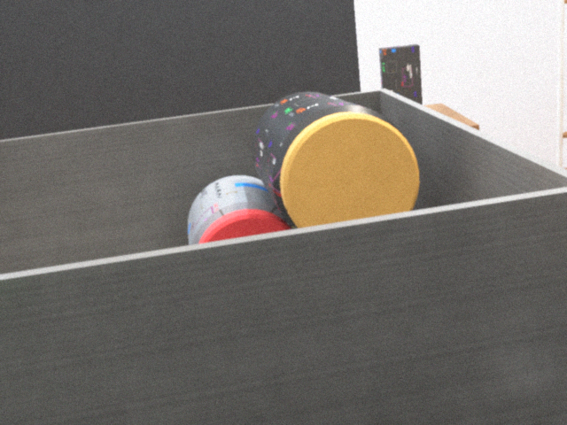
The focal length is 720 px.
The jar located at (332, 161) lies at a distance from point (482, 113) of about 3.306 m.
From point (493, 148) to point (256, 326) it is 0.165 m.
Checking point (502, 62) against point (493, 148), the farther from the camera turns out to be point (502, 62).
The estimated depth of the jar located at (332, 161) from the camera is 0.369 m.
